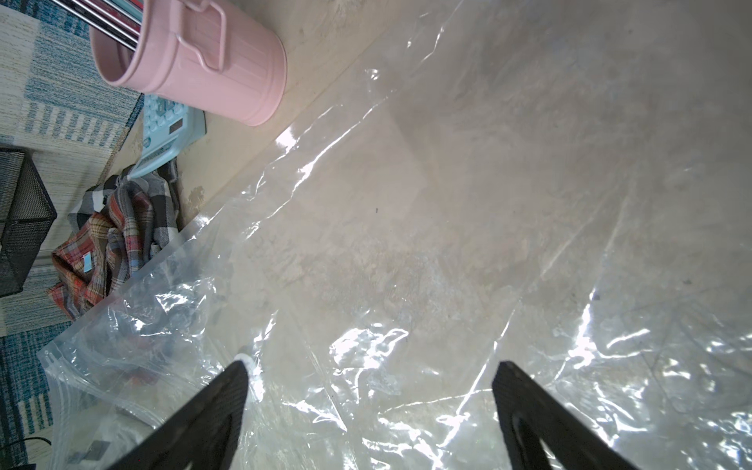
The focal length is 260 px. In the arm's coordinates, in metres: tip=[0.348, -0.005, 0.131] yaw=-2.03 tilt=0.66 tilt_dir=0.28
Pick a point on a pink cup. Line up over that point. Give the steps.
Pink cup: pixel (207, 59)
Spot straight below the gripper: (445, 306)
Offset right in the image: about -0.159 m
Offset up in the image: about 0.173 m
Image right, in the arm's axes = (cos(yaw), sin(yaw)) = (cos(-2.03), sin(-2.03)) = (-0.443, -0.896)
Image up, in the arm's axes = (-sin(yaw), cos(yaw)) = (0.896, -0.443)
Move = offset right * image right + offset up * image up = -0.159 * (-0.443, -0.896) + 0.173 * (0.896, -0.443) = (0.225, 0.066) m
Target = tip + move = (0.348, -0.005) + (0.225, 0.066) = (0.573, 0.061) m
Length of the move = sqrt(0.225^2 + 0.066^2) = 0.234 m
Already lined up (within 0.02 m)? 0.234 >= 0.02, so no
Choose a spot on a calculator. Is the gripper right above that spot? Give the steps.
Calculator: pixel (173, 121)
Spot straight below the gripper: (445, 306)
Offset right in the image: about -0.328 m
Offset up in the image: about 0.181 m
Image right, in the arm's axes = (cos(yaw), sin(yaw)) = (cos(-2.03), sin(-2.03)) = (-0.443, -0.896)
Image up, in the arm's axes = (-sin(yaw), cos(yaw)) = (0.896, -0.443)
Move = offset right * image right + offset up * image up = -0.328 * (-0.443, -0.896) + 0.181 * (0.896, -0.443) = (0.307, 0.214) m
Target = tip + move = (0.348, -0.005) + (0.307, 0.214) = (0.655, 0.209) m
Length of the move = sqrt(0.307^2 + 0.214^2) = 0.374 m
Lined up (within 0.02 m)? 0.374 >= 0.02, so no
